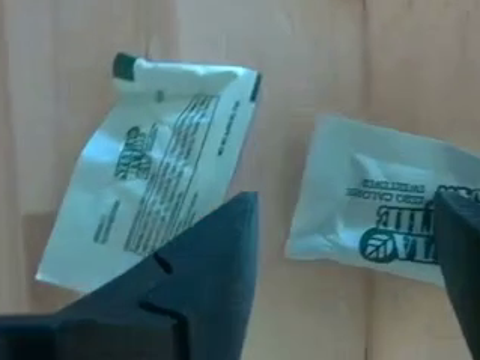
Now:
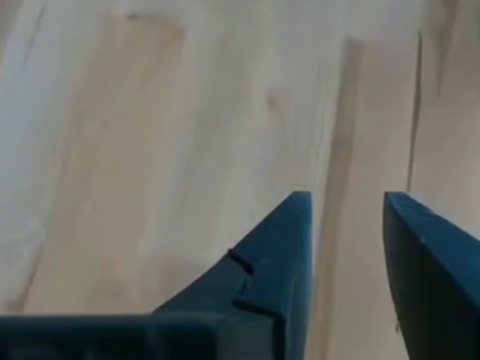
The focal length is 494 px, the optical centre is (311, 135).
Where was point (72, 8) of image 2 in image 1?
out of view
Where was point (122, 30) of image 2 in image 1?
out of view
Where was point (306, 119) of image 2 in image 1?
out of view
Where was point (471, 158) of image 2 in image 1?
out of view
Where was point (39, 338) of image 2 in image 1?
on the gripper
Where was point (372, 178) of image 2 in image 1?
out of view
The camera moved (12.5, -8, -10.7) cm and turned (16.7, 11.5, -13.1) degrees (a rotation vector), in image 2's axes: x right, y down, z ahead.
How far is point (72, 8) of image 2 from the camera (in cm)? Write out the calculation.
Same point in image 1: out of view, so can't triangulate
Depth by eye ≈ 26.5 cm
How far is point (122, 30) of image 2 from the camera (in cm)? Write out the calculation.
Same point in image 1: out of view, so can't triangulate
Depth by eye ≈ 26.5 cm
